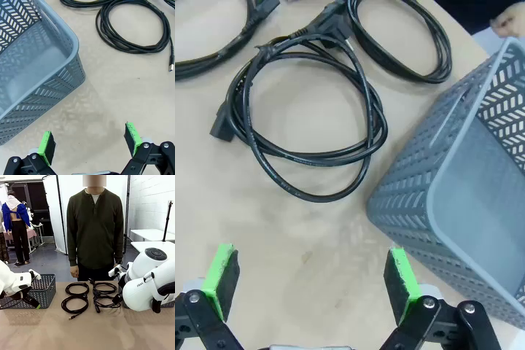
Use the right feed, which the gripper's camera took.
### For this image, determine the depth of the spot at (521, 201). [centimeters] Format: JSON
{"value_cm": 34.1}

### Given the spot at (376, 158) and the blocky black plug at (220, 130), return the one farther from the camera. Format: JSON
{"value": "spot at (376, 158)"}

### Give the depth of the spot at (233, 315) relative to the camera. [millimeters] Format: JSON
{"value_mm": 213}

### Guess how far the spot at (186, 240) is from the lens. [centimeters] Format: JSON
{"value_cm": 21.1}

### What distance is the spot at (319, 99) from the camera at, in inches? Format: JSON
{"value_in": 10.6}

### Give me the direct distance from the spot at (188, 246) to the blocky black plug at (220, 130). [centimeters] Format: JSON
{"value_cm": 11.2}

